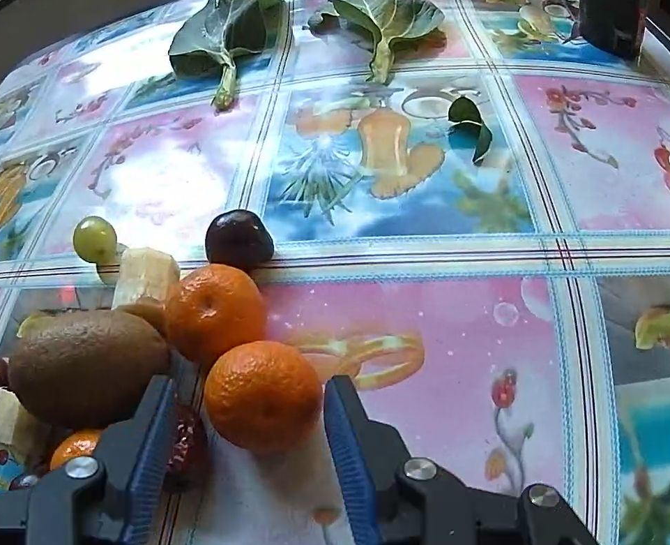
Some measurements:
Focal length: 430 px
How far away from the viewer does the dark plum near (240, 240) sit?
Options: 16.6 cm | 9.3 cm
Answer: 16.6 cm
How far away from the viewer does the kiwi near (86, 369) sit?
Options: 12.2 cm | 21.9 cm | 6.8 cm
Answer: 12.2 cm
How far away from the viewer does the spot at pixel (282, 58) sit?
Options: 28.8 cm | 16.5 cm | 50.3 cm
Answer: 28.8 cm
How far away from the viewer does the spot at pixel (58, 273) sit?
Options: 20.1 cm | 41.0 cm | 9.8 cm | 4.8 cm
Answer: 20.1 cm
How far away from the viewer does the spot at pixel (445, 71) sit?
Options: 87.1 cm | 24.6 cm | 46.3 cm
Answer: 24.6 cm
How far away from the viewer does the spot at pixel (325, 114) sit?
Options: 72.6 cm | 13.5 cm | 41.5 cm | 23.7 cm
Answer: 23.7 cm
